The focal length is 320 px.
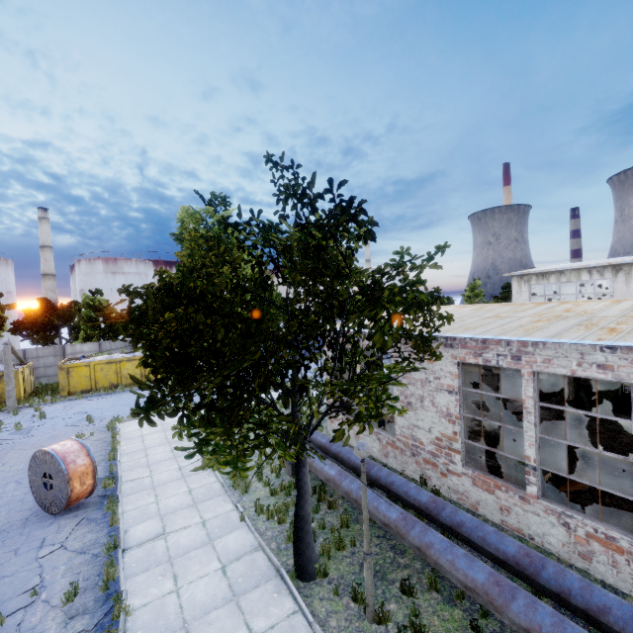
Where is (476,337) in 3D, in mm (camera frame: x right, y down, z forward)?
(4227, 563, 8375)

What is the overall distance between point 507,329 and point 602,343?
2.49 metres

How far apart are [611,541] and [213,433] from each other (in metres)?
8.34

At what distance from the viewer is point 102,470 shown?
12734mm

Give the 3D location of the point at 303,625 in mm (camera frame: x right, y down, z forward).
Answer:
(-256, 5920, 6062)

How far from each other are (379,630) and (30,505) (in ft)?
38.3

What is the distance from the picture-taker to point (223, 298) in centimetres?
403

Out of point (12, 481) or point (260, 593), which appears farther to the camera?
point (12, 481)

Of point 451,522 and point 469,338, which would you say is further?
point 469,338

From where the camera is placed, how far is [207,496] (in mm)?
10531

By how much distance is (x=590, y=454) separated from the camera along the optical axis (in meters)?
11.6

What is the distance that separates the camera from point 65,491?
961 cm

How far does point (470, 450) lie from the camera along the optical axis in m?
12.5

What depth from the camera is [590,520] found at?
6.86 metres

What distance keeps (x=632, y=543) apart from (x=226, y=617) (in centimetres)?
816

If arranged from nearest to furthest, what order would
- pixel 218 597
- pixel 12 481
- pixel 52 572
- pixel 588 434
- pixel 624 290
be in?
pixel 218 597, pixel 52 572, pixel 12 481, pixel 588 434, pixel 624 290

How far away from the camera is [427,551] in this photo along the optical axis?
6289 mm

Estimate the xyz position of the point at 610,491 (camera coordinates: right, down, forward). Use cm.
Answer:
(609, 361, 655)

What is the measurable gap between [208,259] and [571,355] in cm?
814

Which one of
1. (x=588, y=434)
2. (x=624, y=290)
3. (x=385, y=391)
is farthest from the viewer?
(x=624, y=290)

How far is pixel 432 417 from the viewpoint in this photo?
10047 mm

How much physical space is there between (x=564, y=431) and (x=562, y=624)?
456 inches

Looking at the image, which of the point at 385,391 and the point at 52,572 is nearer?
the point at 385,391
